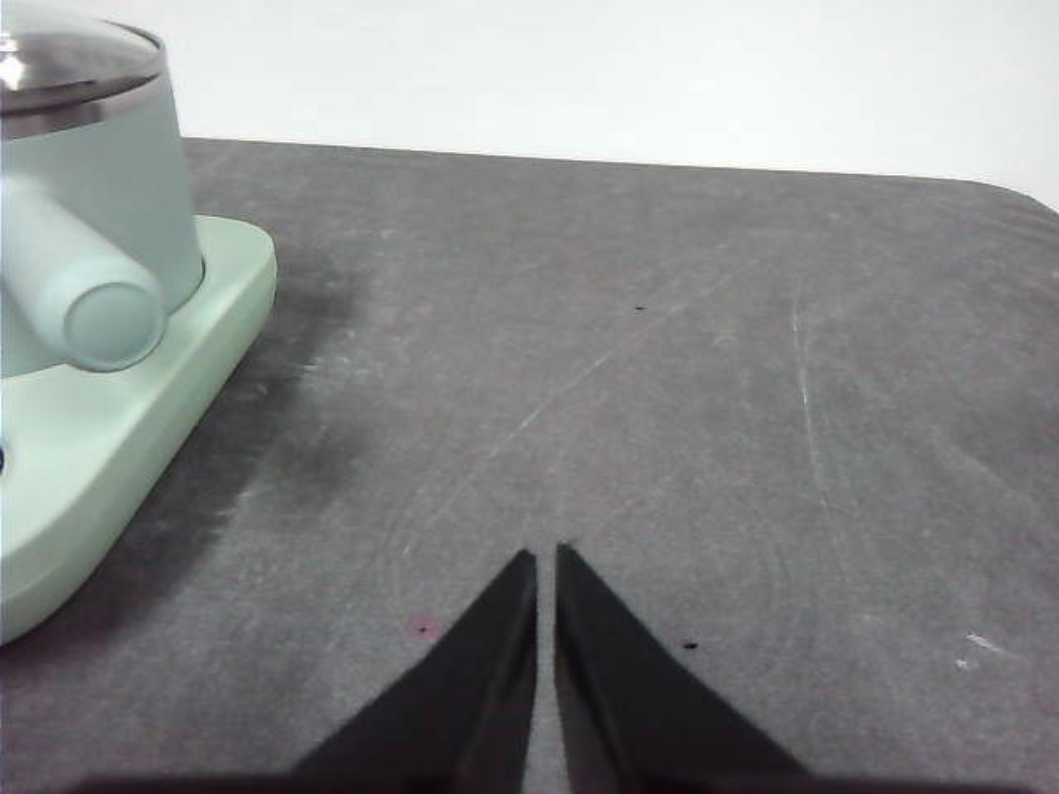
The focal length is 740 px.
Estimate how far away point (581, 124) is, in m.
0.68
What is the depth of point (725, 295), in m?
0.48
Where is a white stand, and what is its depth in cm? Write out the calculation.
Pixel: (90, 437)
Edges: (36, 371), (167, 461)
Span in pixels = sqrt((167 - 36)^2 + (461 - 371)^2) = 159 px
Physical span: about 5.4 cm
Distance from the camera = focal length * physical span / span in pixels = 740 * 5.4 / 159 = 25.1 cm
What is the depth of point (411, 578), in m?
0.27
